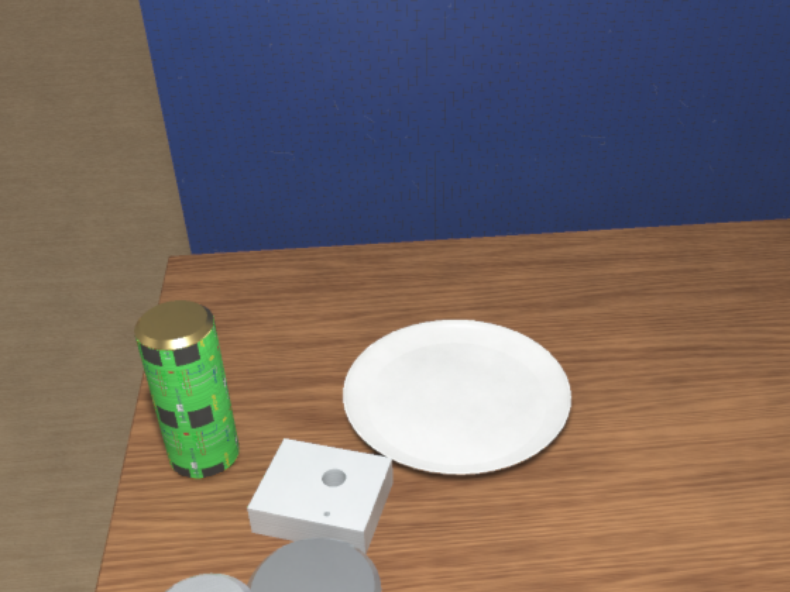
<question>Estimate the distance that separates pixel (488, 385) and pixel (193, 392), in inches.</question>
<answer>About 9.8 inches</answer>
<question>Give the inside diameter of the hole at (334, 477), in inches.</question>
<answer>About 0.7 inches</answer>
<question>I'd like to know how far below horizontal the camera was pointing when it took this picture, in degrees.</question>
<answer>About 36 deg</answer>
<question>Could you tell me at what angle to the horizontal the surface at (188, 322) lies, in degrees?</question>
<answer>About 0 deg</answer>
